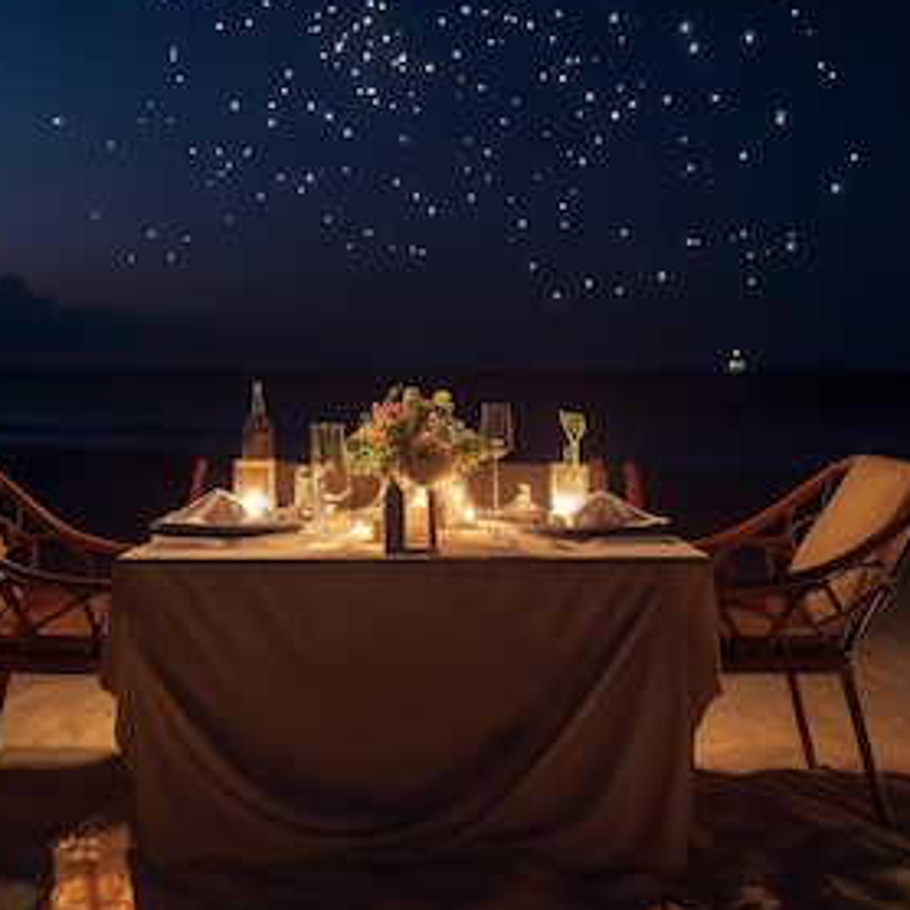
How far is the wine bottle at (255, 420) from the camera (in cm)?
346.1
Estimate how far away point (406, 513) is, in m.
2.91
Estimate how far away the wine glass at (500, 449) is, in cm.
337.3
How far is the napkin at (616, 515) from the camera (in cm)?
318.5
